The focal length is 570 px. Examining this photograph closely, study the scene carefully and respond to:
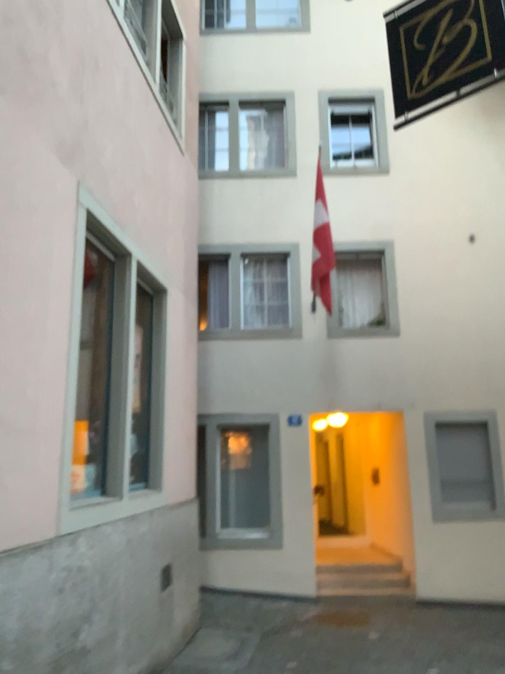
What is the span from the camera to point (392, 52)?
2.59 meters

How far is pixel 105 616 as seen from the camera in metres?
3.97

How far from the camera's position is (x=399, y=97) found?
246cm

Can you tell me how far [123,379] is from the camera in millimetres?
4707

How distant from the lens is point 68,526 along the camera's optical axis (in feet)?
11.6

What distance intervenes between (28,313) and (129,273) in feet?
5.81

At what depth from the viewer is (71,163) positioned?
12.5 feet

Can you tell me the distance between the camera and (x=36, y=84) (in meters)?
3.32

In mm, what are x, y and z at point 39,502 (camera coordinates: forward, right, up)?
(3189, -1188, -969)

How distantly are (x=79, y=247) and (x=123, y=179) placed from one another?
4.41 ft

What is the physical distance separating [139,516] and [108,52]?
12.6 feet

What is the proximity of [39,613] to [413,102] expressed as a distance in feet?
10.4

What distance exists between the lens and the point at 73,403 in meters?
4.46

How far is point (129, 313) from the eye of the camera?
15.8ft

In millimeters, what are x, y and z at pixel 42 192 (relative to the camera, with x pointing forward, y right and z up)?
(3359, -1236, 811)

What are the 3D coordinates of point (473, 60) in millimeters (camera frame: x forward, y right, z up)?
(2260, 882, 1068)
